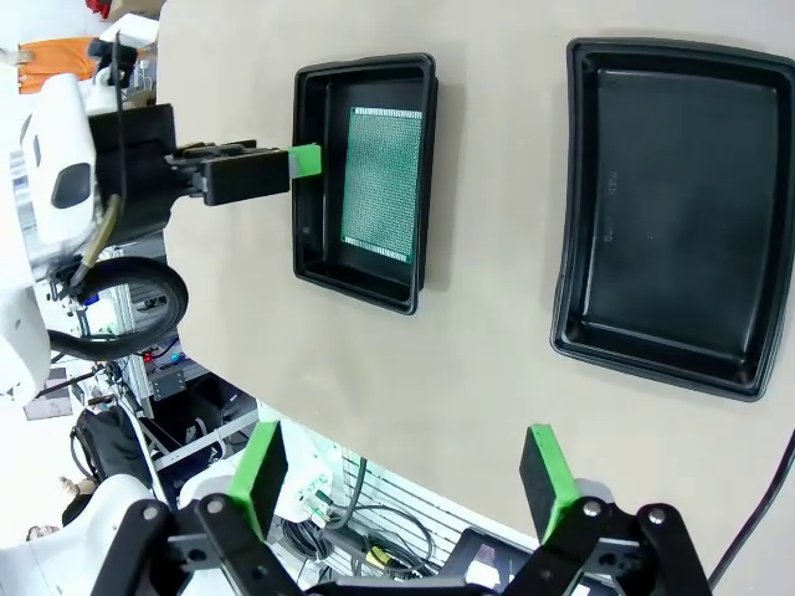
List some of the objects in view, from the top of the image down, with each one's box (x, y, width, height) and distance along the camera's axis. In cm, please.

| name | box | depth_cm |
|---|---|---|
| black plastic tray | [552, 40, 243, 361] | 22.5 |
| black plastic tray | [293, 53, 144, 261] | 35.6 |
| green perforated circuit board | [342, 107, 80, 156] | 34.5 |
| black backpack | [70, 406, 82, 82] | 143.9 |

